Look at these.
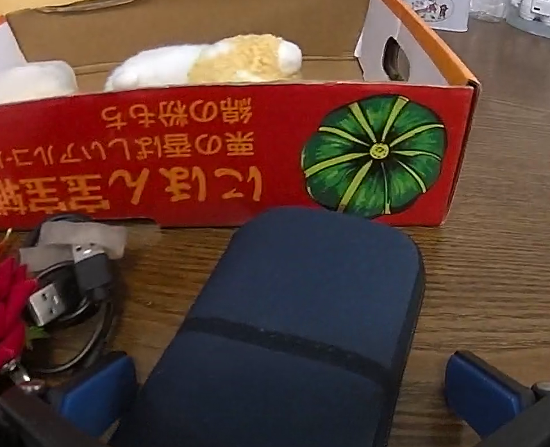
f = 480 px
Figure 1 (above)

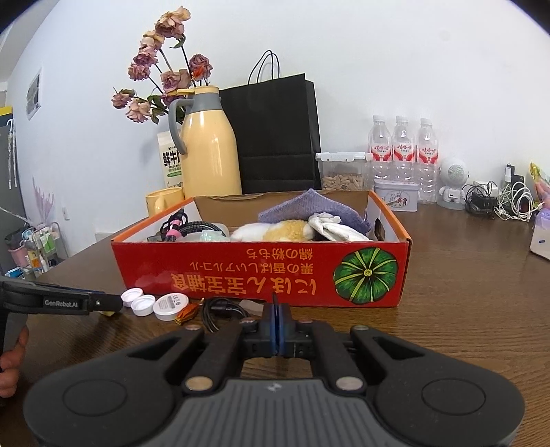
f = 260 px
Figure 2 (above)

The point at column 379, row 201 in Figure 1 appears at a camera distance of 8.0 inches.
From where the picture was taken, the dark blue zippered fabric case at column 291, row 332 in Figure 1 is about 5.3 inches away.
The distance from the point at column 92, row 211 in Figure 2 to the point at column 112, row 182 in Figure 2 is 11.8 inches.
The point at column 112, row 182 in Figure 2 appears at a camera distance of 39.1 inches.
